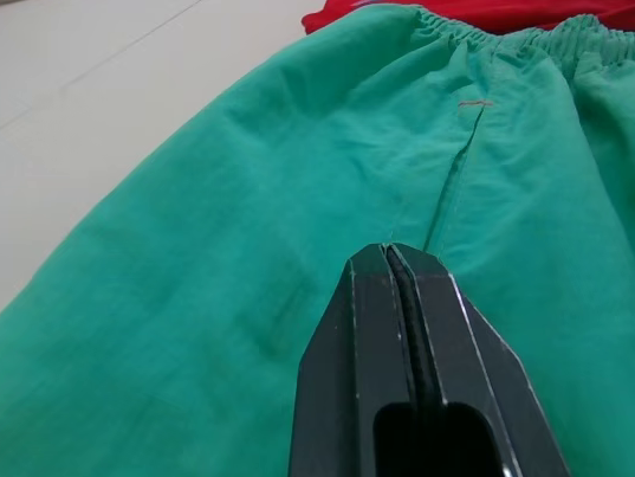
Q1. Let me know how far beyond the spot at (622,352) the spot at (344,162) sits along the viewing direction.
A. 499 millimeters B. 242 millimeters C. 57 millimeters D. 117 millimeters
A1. C. 57 millimeters

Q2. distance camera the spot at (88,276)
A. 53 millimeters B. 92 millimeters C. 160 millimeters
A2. B. 92 millimeters

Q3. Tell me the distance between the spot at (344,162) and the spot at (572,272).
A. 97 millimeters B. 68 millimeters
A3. B. 68 millimeters

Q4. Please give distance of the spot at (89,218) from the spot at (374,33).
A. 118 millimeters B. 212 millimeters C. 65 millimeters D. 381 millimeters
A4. A. 118 millimeters

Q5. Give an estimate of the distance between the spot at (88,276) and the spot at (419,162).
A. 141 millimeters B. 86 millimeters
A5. B. 86 millimeters

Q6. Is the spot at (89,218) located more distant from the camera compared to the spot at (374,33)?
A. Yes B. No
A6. B. No

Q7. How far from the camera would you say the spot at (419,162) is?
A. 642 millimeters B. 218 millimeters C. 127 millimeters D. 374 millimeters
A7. C. 127 millimeters

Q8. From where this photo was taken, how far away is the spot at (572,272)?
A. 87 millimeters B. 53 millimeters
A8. A. 87 millimeters

